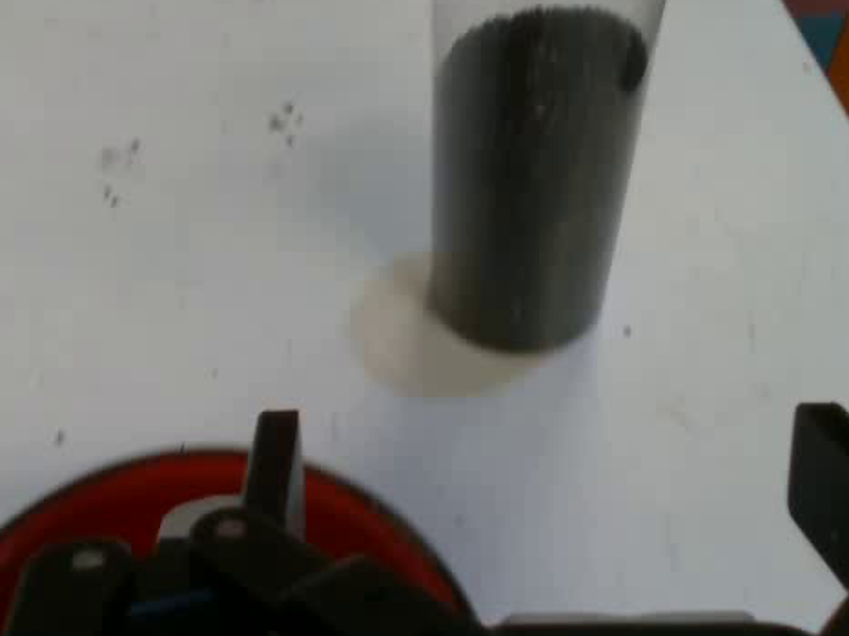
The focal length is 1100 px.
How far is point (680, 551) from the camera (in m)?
0.347
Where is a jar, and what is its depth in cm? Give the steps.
Location: (551, 177)
Endpoints: (435, 79), (646, 83)
Apparent size = sqrt((646 - 435)^2 + (83 - 79)^2) = 211 px
Actual size ≈ 5.9 cm
Depth = focal length * actual size / apparent size = 1100 * 5.9 / 211 = 30.8 cm
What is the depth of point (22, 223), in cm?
45.9
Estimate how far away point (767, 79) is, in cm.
47.9
